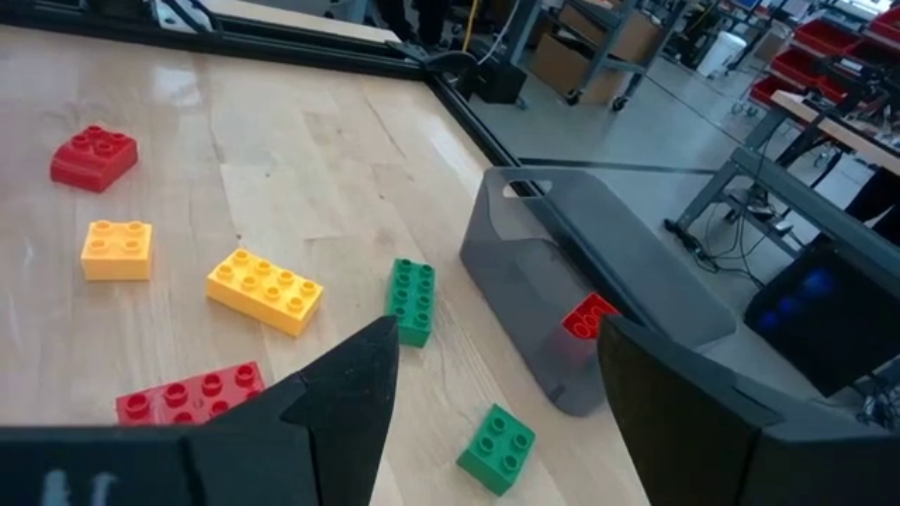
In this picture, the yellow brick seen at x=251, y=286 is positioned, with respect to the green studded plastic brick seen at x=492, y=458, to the left.
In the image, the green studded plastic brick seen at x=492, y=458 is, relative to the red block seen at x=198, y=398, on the right.
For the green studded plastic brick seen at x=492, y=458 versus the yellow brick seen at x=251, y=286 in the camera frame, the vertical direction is down.
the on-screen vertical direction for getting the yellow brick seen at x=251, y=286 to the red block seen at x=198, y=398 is down
